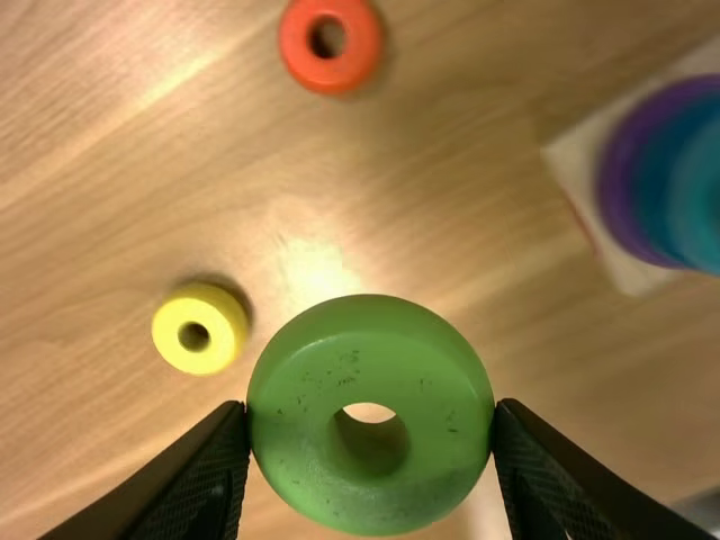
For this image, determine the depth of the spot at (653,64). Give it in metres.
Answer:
0.19 m
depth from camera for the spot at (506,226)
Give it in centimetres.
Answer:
22 cm
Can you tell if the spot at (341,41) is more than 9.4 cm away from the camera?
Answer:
Yes
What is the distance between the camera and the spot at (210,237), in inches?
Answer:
9 in
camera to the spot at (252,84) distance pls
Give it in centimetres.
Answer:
21 cm
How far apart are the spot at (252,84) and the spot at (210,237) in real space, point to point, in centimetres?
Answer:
8 cm
